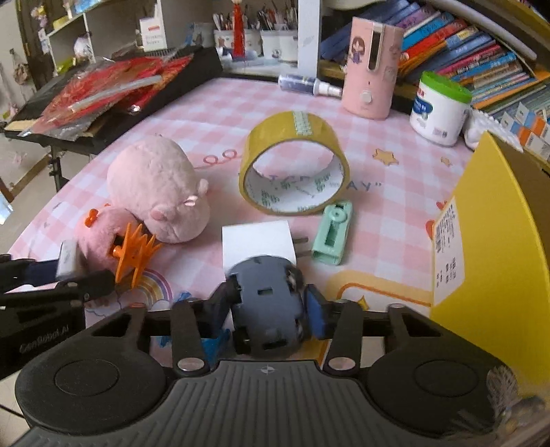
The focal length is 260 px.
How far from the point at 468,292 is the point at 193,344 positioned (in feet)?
0.524

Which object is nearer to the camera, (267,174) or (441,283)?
(441,283)

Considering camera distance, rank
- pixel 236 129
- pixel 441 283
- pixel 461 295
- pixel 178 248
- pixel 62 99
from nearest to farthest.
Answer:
pixel 461 295 → pixel 441 283 → pixel 178 248 → pixel 236 129 → pixel 62 99

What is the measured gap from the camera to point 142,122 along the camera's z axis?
0.380 metres

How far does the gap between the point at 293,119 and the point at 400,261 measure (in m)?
0.151

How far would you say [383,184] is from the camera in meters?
0.266

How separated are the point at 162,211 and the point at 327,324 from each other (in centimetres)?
13.8

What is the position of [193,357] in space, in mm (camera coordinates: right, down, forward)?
(-19, 34, 59)

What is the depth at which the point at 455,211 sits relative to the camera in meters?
0.174

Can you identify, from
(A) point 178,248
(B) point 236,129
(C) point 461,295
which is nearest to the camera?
(C) point 461,295

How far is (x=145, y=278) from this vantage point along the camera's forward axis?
0.643 ft

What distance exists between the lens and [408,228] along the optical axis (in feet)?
0.738

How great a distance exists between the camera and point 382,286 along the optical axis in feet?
0.620

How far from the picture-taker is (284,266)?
0.135 meters

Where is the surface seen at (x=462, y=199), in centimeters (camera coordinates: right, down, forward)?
(16.0, -2.4, 16.3)

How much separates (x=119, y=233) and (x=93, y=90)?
0.468 metres

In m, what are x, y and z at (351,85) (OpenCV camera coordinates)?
(0.137, -0.230, 0.352)

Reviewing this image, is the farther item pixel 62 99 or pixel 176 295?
pixel 62 99

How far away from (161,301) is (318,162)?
0.733 ft

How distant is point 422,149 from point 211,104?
1.157 ft

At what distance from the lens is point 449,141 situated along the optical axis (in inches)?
12.52

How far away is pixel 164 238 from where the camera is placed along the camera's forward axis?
0.633ft
